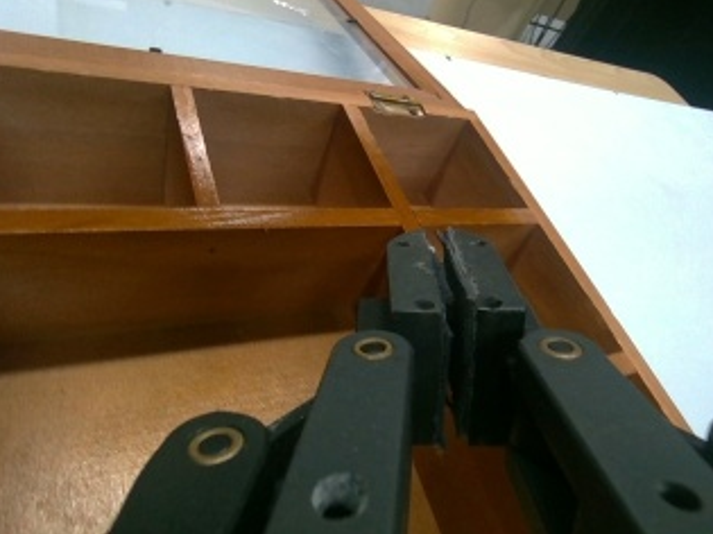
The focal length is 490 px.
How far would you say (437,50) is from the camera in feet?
1.366

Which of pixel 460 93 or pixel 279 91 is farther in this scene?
pixel 460 93

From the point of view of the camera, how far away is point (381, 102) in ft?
0.675

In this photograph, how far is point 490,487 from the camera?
12.9 cm

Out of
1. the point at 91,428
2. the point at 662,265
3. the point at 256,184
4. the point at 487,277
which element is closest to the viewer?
the point at 487,277

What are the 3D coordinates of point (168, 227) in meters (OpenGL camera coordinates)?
(-0.048, 0.010, -0.129)

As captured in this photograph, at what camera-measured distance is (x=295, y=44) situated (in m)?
0.274

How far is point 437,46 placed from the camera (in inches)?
16.71

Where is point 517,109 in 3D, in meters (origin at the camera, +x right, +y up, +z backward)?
(0.120, 0.117, -0.359)

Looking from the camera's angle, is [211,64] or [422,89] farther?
[422,89]

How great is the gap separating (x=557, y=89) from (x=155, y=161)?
0.353 meters

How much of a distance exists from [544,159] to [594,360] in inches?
11.31

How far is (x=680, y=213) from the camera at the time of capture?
0.348 meters

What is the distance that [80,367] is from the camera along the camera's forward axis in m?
0.149

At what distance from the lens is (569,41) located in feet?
4.578

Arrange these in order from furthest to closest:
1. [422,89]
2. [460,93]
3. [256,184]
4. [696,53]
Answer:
[696,53]
[460,93]
[422,89]
[256,184]

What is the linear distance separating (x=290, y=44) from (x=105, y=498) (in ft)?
0.768

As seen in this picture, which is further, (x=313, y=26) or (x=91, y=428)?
(x=313, y=26)

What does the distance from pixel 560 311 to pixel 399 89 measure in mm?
121

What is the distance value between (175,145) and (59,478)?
10.2 cm

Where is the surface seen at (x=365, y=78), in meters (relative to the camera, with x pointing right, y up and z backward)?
(0.005, 0.098, -0.255)

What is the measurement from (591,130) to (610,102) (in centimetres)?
7.8

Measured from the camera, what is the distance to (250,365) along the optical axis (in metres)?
0.166
